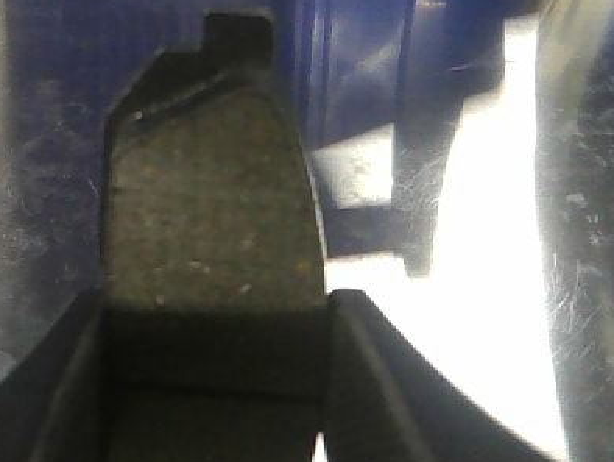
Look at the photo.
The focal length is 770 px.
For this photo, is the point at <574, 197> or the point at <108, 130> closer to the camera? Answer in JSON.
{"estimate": "point at <108, 130>"}
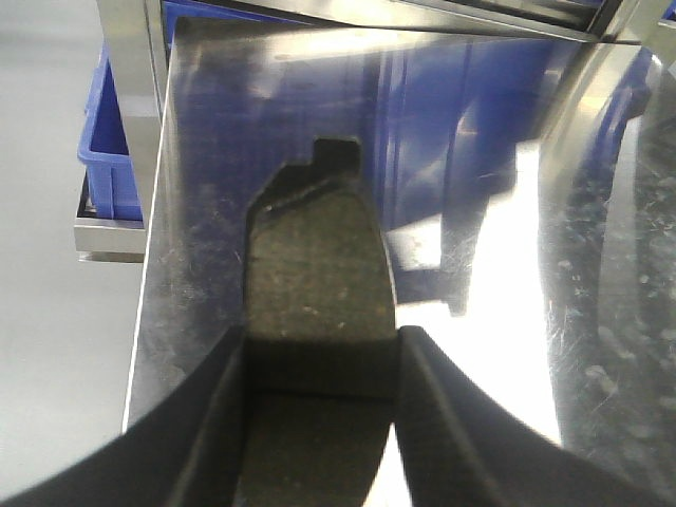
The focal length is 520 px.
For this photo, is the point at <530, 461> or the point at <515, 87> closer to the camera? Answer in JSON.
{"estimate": "point at <530, 461>"}
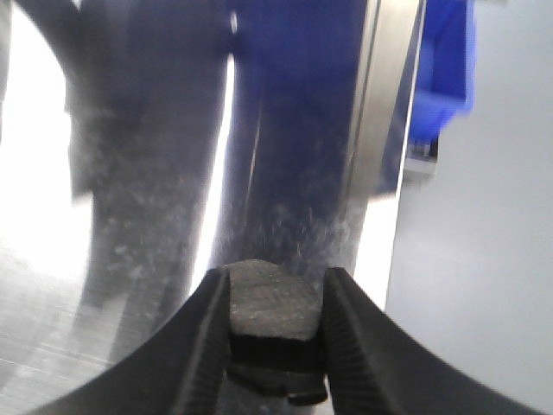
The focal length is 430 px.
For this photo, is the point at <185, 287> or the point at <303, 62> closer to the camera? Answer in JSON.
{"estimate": "point at <185, 287>"}
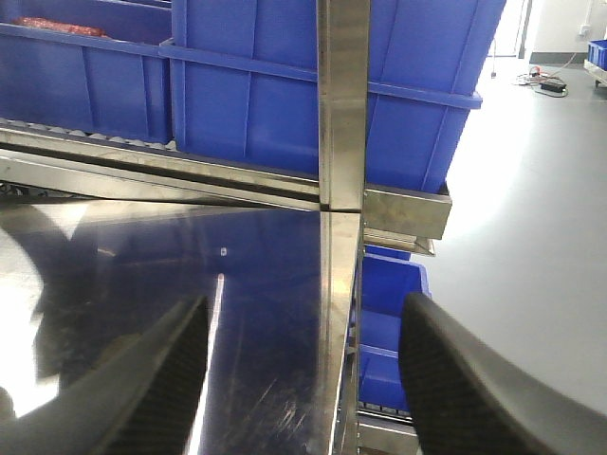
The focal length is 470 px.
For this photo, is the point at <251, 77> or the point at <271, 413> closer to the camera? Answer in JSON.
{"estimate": "point at <271, 413>"}
